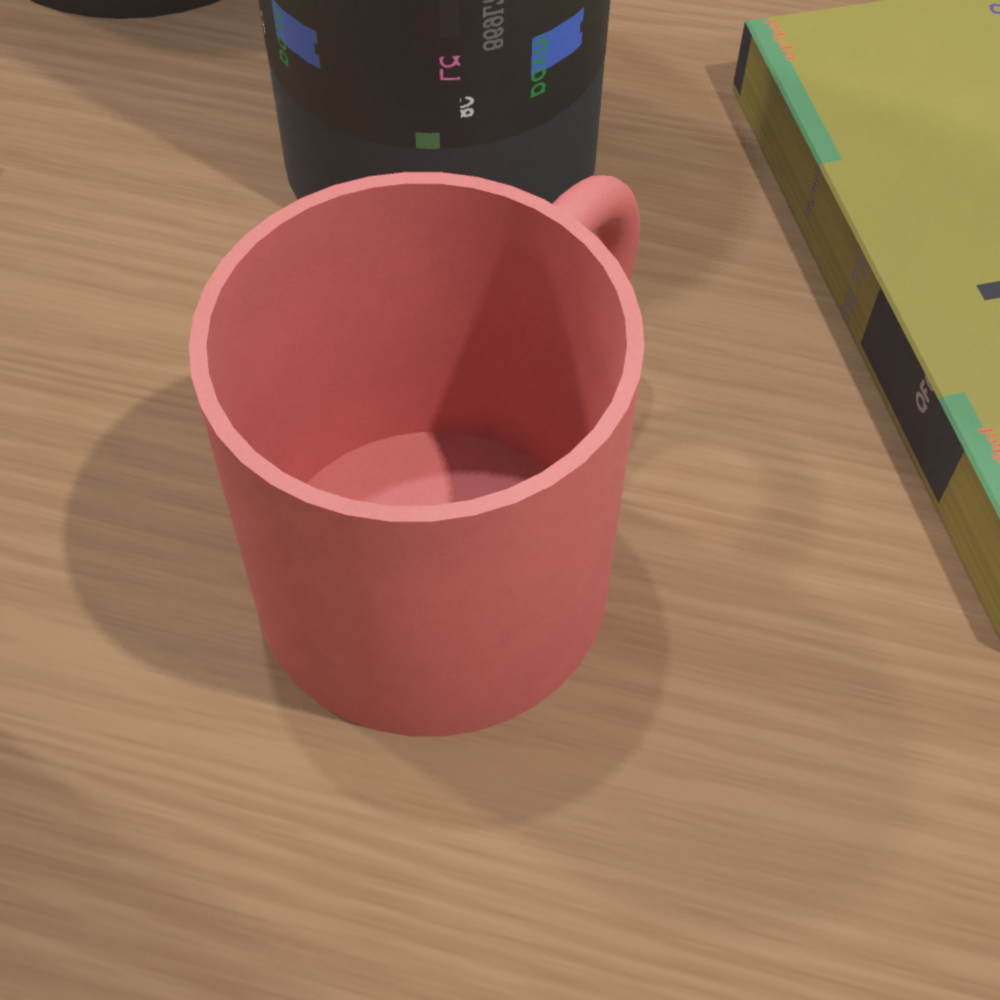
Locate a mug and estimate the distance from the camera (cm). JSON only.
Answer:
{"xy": [426, 405], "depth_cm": 32.4}

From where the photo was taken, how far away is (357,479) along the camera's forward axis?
1.067ft

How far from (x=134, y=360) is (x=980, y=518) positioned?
0.676 ft

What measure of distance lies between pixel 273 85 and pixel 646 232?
0.10 metres

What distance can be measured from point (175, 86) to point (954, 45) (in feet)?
0.72

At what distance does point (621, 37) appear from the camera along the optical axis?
1.380 feet

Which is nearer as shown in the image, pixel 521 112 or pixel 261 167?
pixel 521 112

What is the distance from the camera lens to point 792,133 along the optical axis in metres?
0.37

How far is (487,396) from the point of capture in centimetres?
31.8

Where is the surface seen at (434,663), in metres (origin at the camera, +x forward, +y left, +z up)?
(0.266, 0.013, -0.031)

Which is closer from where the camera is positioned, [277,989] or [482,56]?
[277,989]

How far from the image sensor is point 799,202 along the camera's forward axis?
373mm

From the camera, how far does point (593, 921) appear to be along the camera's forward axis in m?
0.27

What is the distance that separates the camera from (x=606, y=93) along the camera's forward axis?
1.334 ft

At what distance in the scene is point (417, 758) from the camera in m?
0.29

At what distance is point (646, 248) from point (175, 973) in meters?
0.22

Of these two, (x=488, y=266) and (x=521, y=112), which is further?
(x=521, y=112)

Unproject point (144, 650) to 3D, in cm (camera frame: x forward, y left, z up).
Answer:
(30.5, 7.8, -3.3)
